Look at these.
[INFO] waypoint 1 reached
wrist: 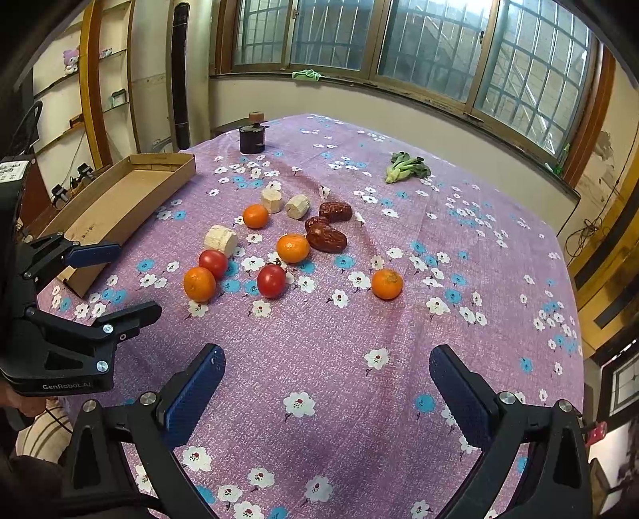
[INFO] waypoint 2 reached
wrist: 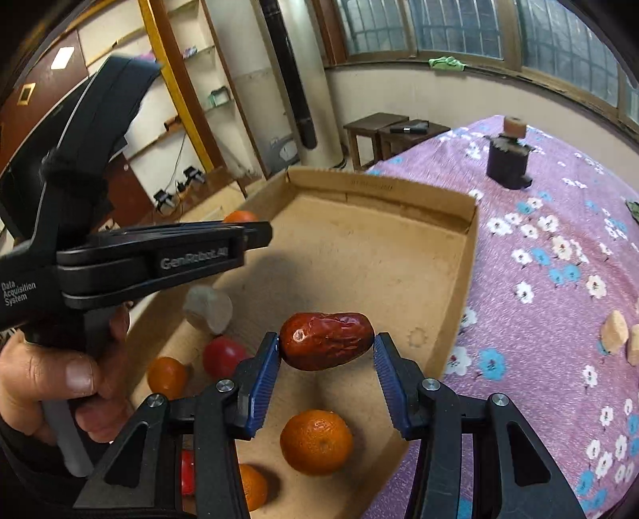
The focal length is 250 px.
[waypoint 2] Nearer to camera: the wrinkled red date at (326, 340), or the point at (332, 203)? wrinkled red date at (326, 340)
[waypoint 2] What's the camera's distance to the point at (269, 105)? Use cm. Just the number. 158.8
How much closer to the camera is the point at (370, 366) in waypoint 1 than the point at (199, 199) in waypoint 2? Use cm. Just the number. 121.1
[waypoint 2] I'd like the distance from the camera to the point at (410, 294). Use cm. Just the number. 16.8
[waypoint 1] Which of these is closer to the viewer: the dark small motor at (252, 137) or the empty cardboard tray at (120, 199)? empty cardboard tray
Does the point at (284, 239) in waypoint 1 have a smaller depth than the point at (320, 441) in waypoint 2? No.
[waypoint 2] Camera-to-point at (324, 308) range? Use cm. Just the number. 17.4
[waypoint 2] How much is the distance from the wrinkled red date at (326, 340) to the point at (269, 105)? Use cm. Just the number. 206.7
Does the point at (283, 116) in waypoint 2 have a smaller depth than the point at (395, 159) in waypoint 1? No.
